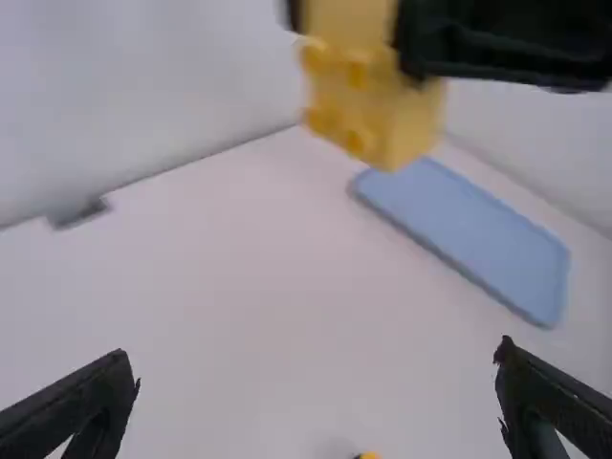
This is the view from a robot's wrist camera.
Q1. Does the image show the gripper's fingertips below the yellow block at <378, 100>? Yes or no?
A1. yes

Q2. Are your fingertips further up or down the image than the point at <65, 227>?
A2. down

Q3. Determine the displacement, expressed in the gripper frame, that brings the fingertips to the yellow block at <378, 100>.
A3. right: 1.4 cm, up: 6.3 cm, forward: 1.7 cm

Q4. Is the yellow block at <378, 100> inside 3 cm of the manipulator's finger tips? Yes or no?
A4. no

